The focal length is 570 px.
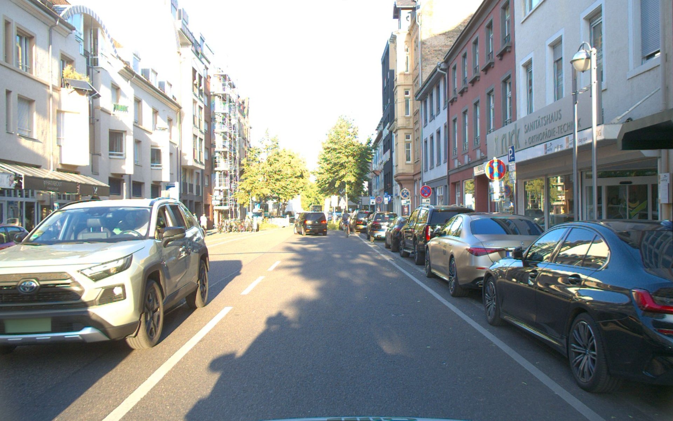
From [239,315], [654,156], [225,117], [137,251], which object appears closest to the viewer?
[137,251]

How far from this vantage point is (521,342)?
21.8ft

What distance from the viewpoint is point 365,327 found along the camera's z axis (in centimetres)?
741

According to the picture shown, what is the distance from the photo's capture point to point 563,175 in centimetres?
1754

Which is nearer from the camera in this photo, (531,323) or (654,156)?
(531,323)

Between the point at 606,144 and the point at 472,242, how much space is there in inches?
204

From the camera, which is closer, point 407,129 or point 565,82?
point 565,82

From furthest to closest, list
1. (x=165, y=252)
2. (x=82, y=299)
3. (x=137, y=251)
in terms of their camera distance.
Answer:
(x=165, y=252) → (x=137, y=251) → (x=82, y=299)

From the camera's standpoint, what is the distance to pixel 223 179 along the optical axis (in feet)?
207

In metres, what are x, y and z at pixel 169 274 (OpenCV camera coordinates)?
(-2.12, 0.79, 6.95)

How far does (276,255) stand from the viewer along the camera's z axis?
2006 centimetres

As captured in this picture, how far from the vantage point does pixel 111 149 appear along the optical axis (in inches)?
1452

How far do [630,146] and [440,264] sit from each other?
424cm

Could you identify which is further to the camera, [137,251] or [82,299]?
[137,251]

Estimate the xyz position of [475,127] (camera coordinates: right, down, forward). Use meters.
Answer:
(6.37, -3.62, 26.96)

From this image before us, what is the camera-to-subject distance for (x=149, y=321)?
6.04 meters

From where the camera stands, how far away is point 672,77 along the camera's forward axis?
37.1ft

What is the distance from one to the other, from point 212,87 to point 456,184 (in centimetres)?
3920

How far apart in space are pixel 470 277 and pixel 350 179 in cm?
4615

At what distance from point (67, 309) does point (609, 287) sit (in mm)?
4945

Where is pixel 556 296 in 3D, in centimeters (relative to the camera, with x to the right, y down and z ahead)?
(218, 87, 573)

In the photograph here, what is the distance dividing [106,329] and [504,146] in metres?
15.1

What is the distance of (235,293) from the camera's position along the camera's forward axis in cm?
1042
